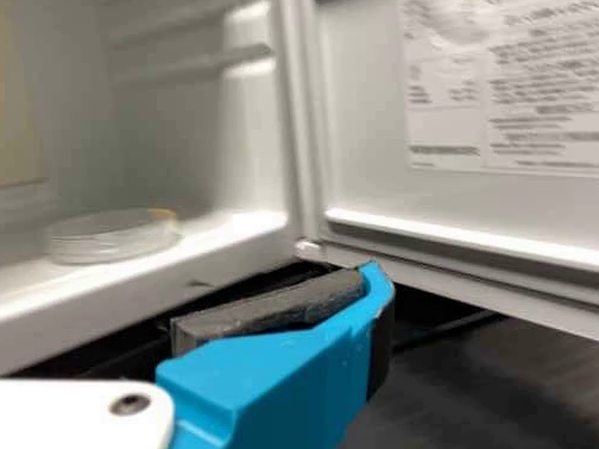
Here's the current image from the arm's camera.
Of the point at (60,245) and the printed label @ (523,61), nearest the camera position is the printed label @ (523,61).
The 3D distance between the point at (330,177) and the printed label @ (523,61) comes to 176 millimetres.
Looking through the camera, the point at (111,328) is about 342 millimetres away.
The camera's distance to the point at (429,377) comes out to 325 millimetres.
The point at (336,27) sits 362 millimetres from the camera.
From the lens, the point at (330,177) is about 406 millimetres away.
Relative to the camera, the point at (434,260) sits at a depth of 336 millimetres.
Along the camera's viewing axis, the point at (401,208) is 353 millimetres out.
